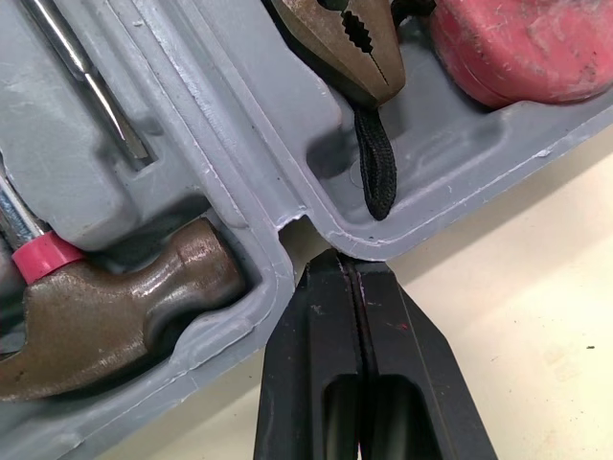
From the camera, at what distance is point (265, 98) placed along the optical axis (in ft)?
0.28

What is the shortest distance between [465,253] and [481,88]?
4.8 cm

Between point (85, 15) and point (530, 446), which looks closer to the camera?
point (85, 15)

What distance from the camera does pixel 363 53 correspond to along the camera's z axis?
9.1 cm

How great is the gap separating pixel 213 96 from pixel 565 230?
0.11 meters

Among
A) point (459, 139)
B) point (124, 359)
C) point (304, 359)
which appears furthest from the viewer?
point (459, 139)

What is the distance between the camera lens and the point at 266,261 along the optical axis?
0.08 m

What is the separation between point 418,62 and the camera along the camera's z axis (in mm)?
109

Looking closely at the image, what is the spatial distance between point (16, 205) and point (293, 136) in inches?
2.56

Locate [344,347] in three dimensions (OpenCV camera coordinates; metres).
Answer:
(0.006, 0.019, 0.061)

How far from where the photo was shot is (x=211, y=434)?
0.366 feet

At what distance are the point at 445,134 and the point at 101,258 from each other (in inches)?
3.92

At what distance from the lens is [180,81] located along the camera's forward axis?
8.4 cm

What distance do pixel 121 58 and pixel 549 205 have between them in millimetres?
127

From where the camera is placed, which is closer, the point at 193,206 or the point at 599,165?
the point at 193,206

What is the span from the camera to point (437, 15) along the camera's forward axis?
0.310 ft

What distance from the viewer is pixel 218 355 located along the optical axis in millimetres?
82

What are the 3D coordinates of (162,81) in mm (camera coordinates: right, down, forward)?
(-33, -34, 83)

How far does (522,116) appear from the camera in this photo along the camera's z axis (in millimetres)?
89

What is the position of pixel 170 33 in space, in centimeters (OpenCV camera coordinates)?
(-3.1, -4.6, 8.5)

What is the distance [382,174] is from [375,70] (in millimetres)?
26

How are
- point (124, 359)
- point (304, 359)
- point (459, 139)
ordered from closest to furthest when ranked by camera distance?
point (304, 359)
point (124, 359)
point (459, 139)
